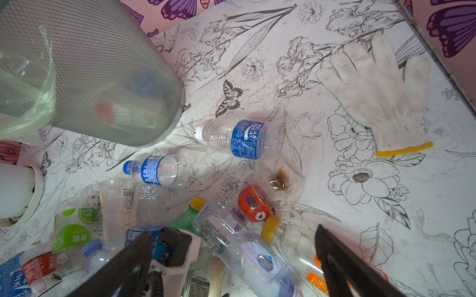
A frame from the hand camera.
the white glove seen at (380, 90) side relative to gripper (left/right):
right
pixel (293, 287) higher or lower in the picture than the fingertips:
lower
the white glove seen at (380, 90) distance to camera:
11 inches
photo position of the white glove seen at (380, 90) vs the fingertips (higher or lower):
higher
